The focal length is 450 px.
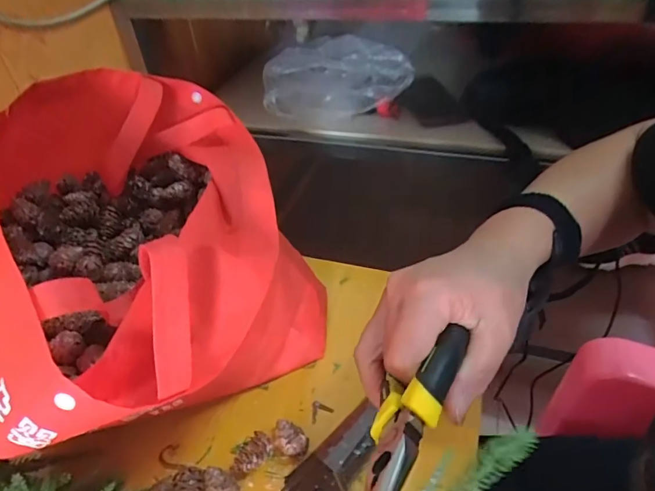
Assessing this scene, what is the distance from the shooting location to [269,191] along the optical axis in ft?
1.374

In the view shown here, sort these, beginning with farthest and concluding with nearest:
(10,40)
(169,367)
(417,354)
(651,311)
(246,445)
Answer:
(651,311) > (10,40) > (246,445) > (169,367) > (417,354)

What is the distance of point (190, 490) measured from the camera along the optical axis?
1.127ft

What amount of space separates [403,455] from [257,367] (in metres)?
0.269

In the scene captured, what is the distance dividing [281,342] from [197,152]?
22.2 centimetres

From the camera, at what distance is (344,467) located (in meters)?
0.345

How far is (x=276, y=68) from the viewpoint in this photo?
27.70 inches

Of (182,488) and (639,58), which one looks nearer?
(182,488)

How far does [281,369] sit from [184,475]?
0.121m

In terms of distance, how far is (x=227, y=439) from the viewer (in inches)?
15.37

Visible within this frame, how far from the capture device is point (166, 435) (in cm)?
39.4

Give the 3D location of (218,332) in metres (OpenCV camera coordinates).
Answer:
(-0.082, 0.066, 0.342)

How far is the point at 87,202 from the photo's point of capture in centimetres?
47.3

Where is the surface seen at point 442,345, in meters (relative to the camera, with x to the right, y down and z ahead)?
(0.056, 0.049, 0.219)

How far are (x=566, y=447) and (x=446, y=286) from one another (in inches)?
13.22

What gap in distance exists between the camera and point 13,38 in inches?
21.68

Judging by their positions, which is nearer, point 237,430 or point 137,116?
point 237,430

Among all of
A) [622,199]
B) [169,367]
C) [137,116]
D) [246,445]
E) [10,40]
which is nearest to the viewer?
[169,367]

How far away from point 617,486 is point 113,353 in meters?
0.451

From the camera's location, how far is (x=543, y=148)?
0.665m

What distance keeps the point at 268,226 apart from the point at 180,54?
2.226 ft

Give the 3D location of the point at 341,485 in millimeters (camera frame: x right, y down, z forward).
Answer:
(11, 181, 340)

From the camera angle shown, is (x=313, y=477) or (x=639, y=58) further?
(x=639, y=58)
